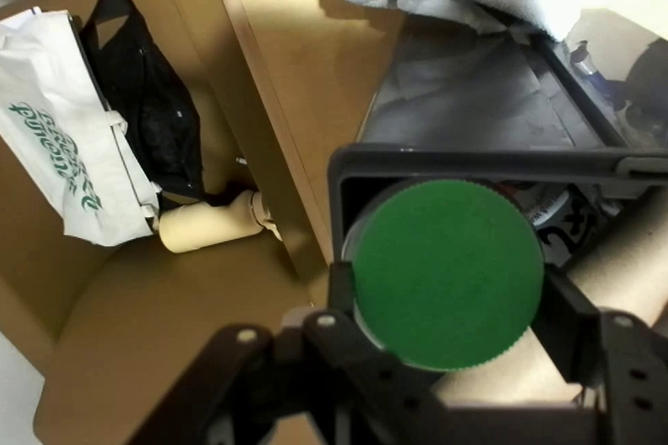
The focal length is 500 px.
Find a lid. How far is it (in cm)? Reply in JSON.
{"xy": [446, 276], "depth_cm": 15.5}
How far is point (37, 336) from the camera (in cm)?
95.4
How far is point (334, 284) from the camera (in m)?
0.14
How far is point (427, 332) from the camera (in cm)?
15.7
